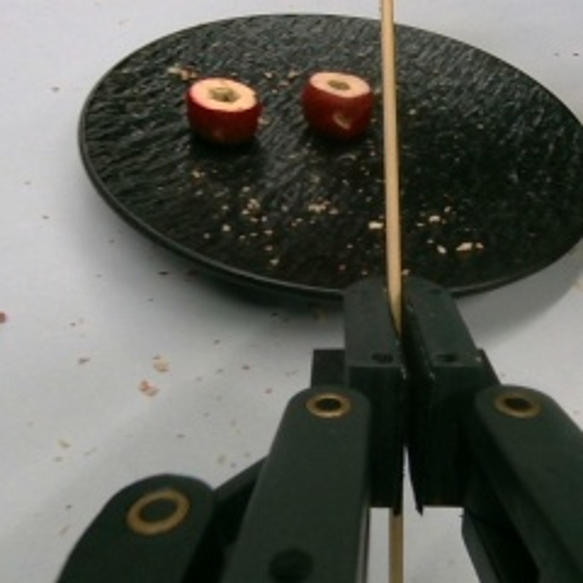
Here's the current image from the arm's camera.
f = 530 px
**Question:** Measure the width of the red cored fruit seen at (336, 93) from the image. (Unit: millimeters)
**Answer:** Roughly 29 mm.

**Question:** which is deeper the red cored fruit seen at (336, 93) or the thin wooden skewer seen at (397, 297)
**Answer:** The red cored fruit is further.

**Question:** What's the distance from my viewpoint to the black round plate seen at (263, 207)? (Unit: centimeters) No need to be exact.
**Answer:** 19 cm.

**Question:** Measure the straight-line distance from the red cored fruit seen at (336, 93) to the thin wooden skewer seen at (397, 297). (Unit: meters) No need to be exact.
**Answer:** Looks like 0.14 m.

